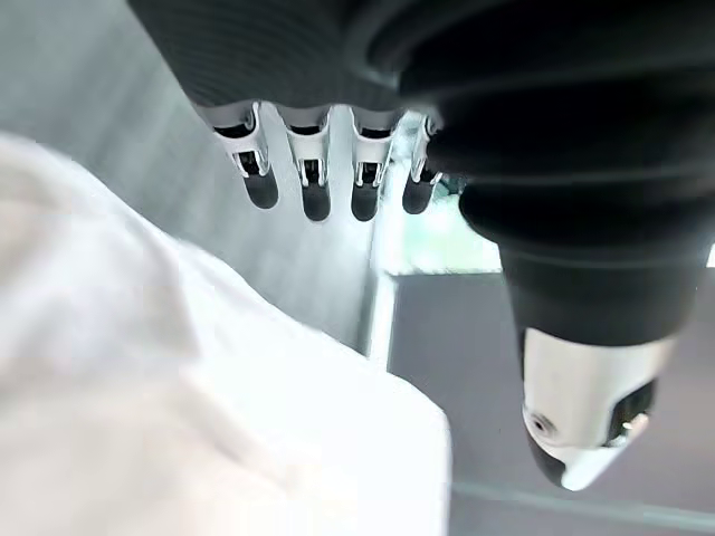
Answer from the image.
Q: How far is the spot at (220, 59) from me, looking through this camera, in inches?
A: 2.7 in
Q: distance from camera to the spot at (320, 20), in inches?
A: 2.2 in
Q: Distance between the spot at (320, 20) and the spot at (579, 417) please
Use inches.
A: 4.0 in
Q: Find the distance between the spot at (89, 500) and the camera. Use inches.
A: 6.6 in
Q: Less than 4 in from the camera: is that where the spot at (101, 426) is? Reply YES or NO.
A: NO
Q: Going by depth from the camera, is the spot at (124, 504) the nearer one relative to the spot at (579, 417)? Reply YES or NO.
A: NO
